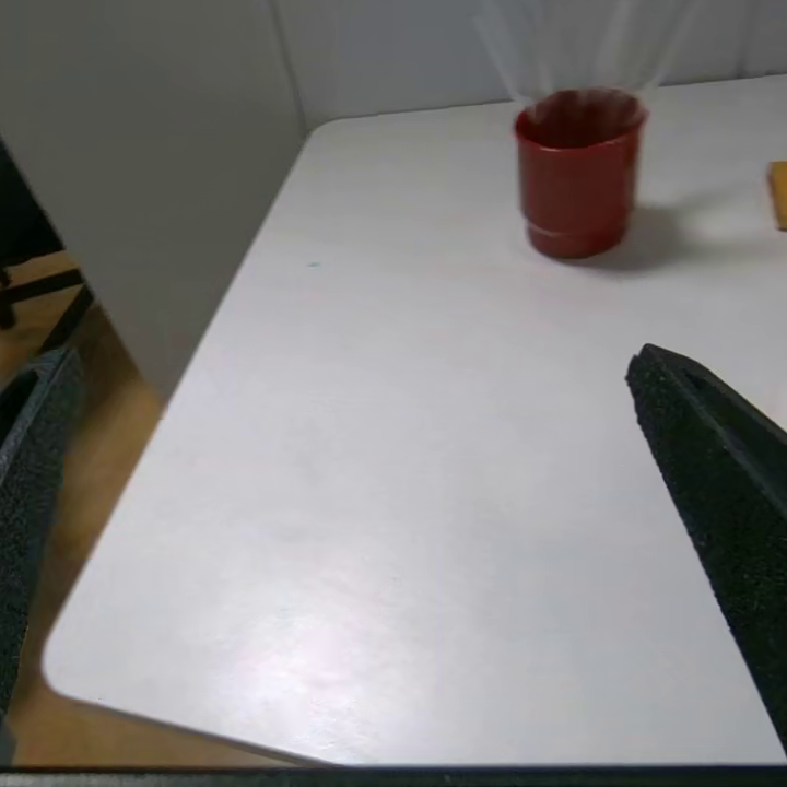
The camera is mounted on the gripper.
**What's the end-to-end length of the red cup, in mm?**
111

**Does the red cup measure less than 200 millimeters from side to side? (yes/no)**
Yes.

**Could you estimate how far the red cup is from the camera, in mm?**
443

